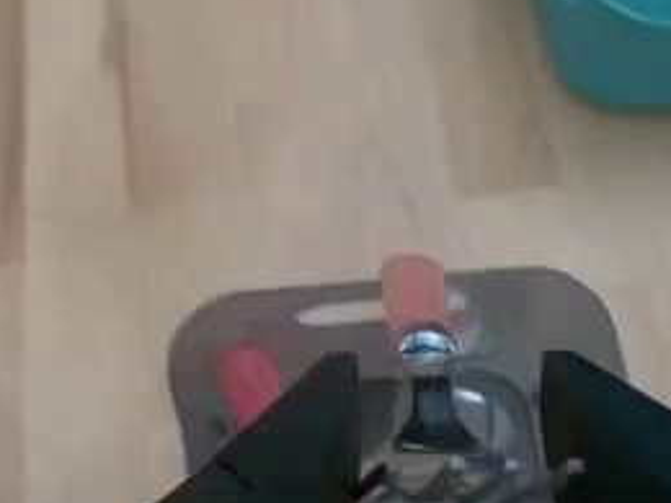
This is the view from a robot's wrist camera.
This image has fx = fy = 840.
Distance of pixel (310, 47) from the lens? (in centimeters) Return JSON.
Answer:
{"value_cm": 39.9}
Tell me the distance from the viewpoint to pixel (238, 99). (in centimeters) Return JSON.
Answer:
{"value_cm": 38.6}
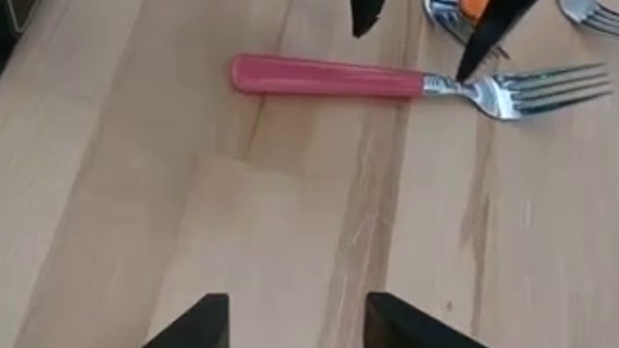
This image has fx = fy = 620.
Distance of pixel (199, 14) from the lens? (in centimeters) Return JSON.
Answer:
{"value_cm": 29.7}
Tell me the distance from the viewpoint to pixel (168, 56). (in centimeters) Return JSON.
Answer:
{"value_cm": 28.2}
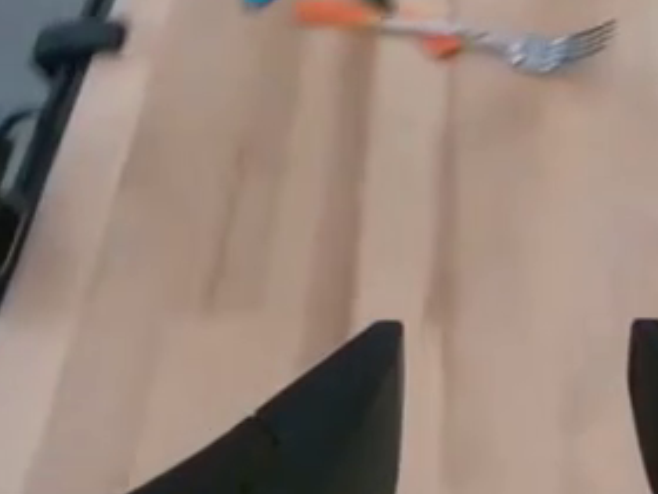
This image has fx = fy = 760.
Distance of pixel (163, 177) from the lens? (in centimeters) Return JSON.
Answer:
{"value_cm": 44.3}
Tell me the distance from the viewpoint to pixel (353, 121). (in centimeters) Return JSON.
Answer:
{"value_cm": 43.4}
